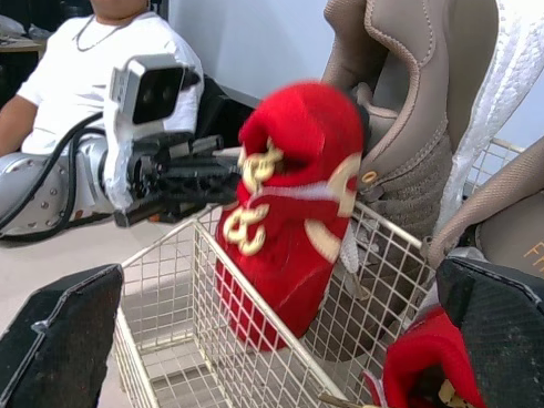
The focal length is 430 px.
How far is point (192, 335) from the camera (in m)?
0.39
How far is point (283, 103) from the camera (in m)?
0.20
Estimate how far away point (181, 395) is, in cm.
33.1
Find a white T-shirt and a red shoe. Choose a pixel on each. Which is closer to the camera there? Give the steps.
White T-shirt: pixel (67, 83), depth ~ 95.9 cm
Red shoe: pixel (301, 139), depth ~ 19.5 cm
Depths: 19.5 < 95.9
Answer: red shoe
